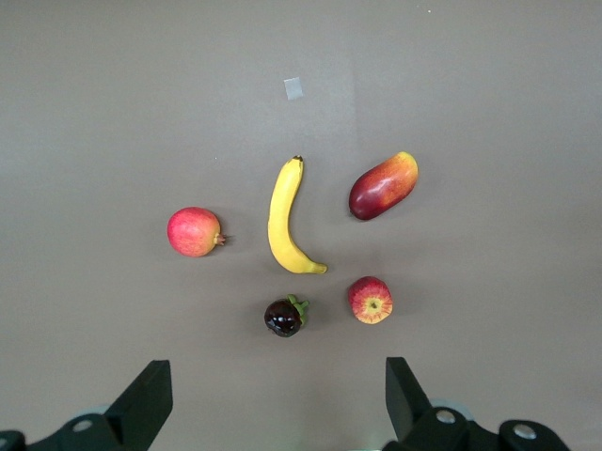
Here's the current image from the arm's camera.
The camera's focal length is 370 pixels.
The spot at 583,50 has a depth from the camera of 53.2 cm.
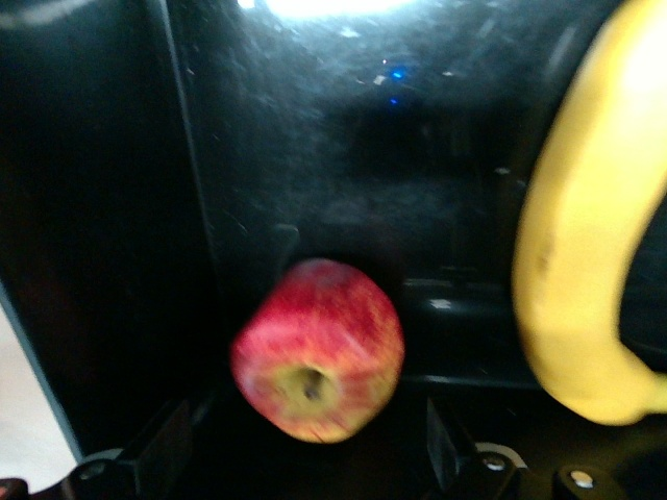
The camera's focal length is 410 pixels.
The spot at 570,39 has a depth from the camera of 14.5 cm.
